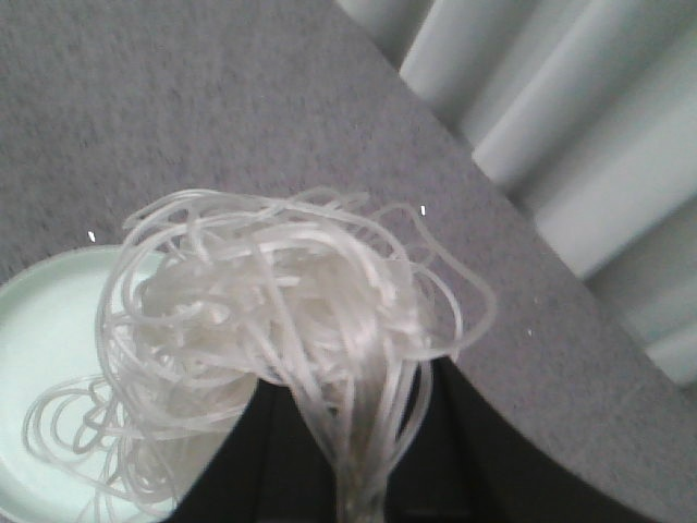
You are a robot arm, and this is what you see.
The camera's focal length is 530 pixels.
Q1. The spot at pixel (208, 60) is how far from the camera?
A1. about 52.5 cm

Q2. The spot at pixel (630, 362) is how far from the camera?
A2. about 51.8 cm

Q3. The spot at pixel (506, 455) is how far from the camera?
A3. about 7.5 cm

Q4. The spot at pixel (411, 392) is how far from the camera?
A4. about 9.7 cm

